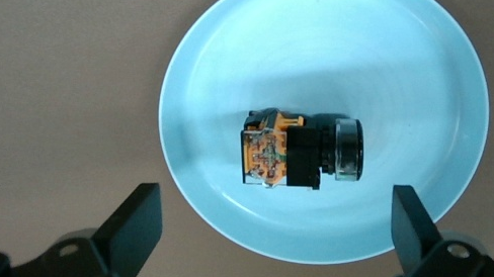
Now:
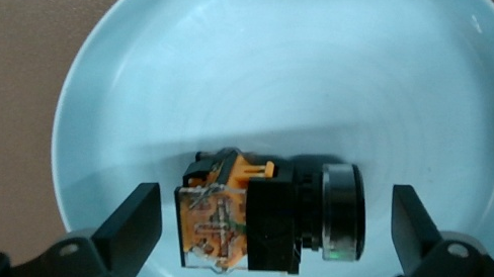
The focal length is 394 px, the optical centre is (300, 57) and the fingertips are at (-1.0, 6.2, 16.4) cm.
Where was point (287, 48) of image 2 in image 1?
[313, 40]
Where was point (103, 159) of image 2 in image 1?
[187, 115]
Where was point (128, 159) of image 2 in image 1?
[202, 114]
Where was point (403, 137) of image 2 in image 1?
[391, 101]
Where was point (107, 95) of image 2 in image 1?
[191, 72]
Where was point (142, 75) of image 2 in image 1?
[214, 58]
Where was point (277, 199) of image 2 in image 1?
[306, 139]
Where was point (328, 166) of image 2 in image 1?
[339, 120]
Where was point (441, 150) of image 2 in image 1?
[417, 110]
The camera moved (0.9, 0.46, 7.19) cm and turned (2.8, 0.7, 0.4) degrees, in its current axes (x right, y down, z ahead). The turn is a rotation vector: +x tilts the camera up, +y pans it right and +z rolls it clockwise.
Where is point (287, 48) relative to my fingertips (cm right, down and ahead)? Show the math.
In image 1: (313, 40)
Lens distortion: small
Corrected for the turn = (313, 40) rotated by (-2.8, -0.7, -0.4) degrees = (308, 59)
Disparity in x = 308 - 287 = 21 px
Pixels from centre = 308 - 300 = 8 px
Depth = (focal length * move right - pixels from centre * move ahead) / disparity = (394 * 0.9 - 8 * 7.19) / 21 = (354.6 - 57.52) / 21 = 297.08 / 21 = 14.1 cm
Right of the camera = (x - centre x) * depth / focal length = (287 - 300) * 14.1 / 394 = -0.5 cm
Down from the camera = (y - centre y) * depth / focal length = (48 - 57) * 14.1 / 394 = -0.3 cm
Offset = (right, down, depth) - fingertips = (-0.5, -0.3, 14.1) - (-1.0, 6.2, 16.4) = (0.5, -6.5, -2.3) cm
If I closed now, would that point be between the fingertips? no
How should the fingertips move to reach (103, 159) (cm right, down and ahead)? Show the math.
In image 1: (187, 115)
Lens distortion: small
Corrected for the turn = (187, 115) rotated by (-2.8, -0.7, -0.4) degrees = (181, 136)
Disparity in x = 181 - 103 = 78 px
Pixels from centre = 181 - 300 = -119 px
Depth = (focal length * move right - pixels from centre * move ahead) / disparity = (394 * 0.9 - (-119) * 7.19) / 78 = (354.6 - (-855.61)) / 78 = 1210.21 / 78 = 15.5 cm
Right of the camera = (x - centre x) * depth / focal length = (103 - 300) * 15.5 / 394 = -7.8 cm
Down from the camera = (y - centre y) * depth / focal length = (159 - 57) * 15.5 / 394 = 4.0 cm
Offset = (right, down, depth) - fingertips = (-7.8, 4.0, 15.5) - (-1.0, 6.2, 16.4) = (-6.8, -2.2, -0.9) cm
If I closed now, would that point be between the fingertips? no
